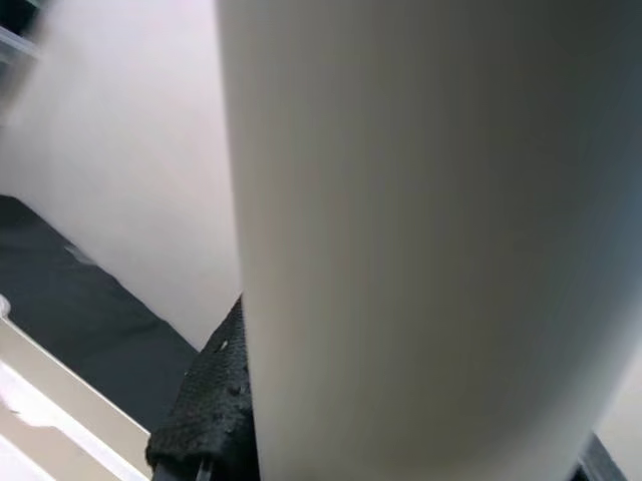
- true distance the spot at pixel (x=514, y=187) to the spot at pixel (x=253, y=409): 1.9 inches
- measured depth of the leg tube seen at (x=420, y=242): 2.1 inches
- the spot at pixel (x=514, y=187) z-depth: 2.0 inches
- the spot at pixel (x=293, y=252) z distance from camera: 2.4 inches
